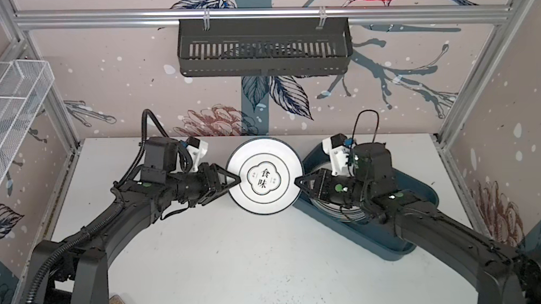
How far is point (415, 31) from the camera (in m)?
0.98
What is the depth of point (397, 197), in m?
0.67
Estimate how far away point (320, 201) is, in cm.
79.1
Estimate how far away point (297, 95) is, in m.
1.17
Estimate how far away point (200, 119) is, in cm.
121.9
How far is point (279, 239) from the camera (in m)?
1.01
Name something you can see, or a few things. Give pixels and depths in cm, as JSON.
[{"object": "black hanging wire basket", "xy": [208, 46], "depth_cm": 95.4}, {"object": "aluminium horizontal frame bar", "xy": [201, 19], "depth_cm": 91.4}]
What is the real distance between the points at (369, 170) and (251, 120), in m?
0.58
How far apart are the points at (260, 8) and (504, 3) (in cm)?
58.4
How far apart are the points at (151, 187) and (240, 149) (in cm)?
26.9
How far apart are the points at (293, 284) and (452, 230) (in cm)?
44.3
